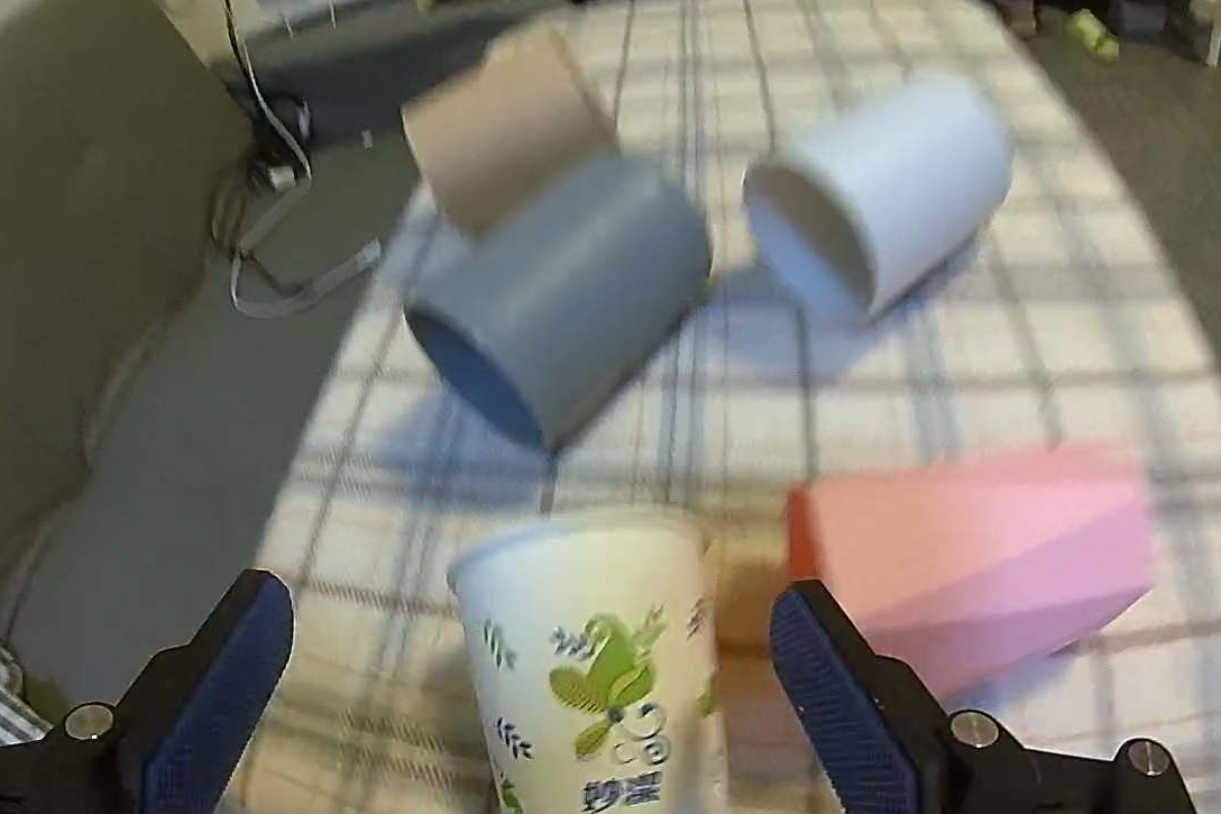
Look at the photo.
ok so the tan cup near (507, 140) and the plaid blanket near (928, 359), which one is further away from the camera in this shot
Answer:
tan cup
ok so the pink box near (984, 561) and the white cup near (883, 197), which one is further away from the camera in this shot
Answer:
white cup
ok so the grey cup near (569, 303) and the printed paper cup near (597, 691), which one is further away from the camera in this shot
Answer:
grey cup
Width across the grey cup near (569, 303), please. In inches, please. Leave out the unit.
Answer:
2.8
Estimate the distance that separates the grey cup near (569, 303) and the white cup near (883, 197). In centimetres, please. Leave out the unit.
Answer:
11.3
